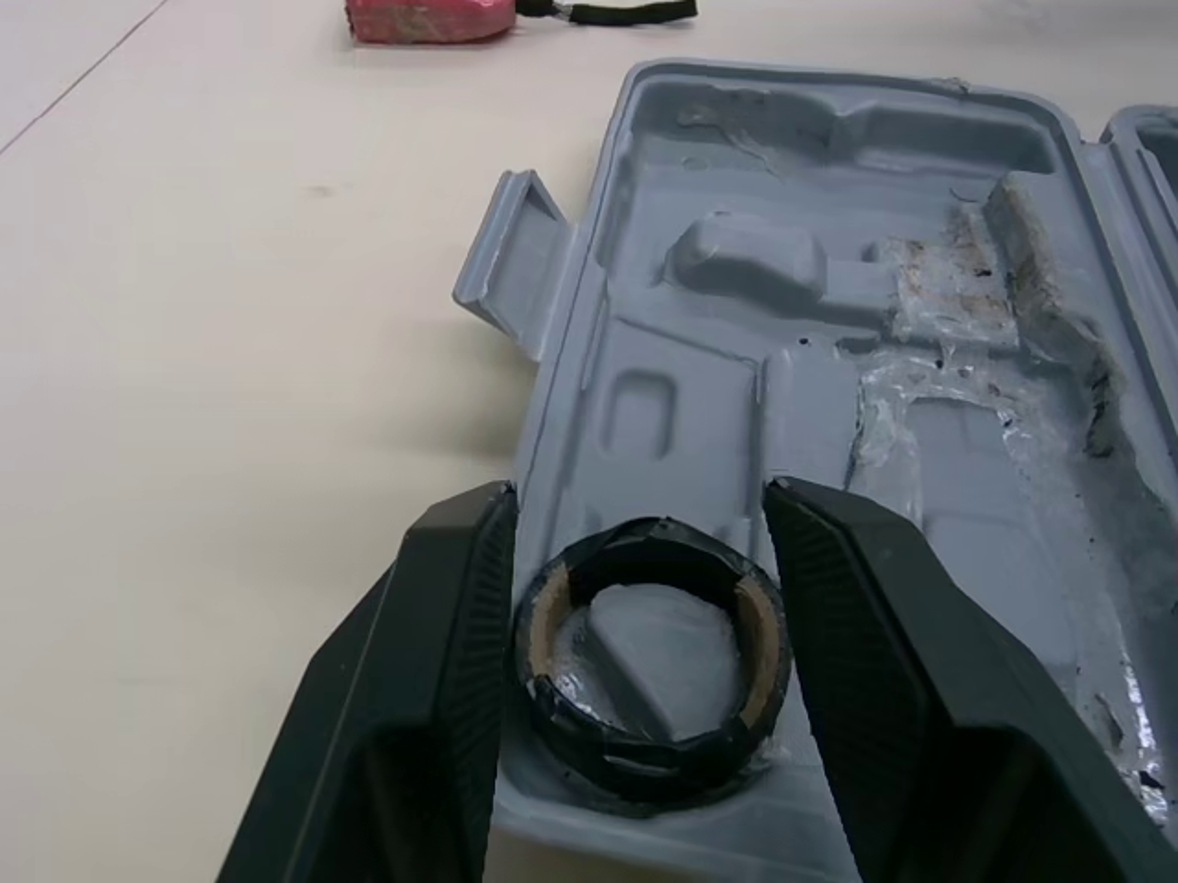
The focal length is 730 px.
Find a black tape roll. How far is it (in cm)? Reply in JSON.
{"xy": [648, 550], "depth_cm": 12.2}
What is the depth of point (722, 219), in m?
0.163
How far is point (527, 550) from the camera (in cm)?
11.9
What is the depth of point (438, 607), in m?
0.067
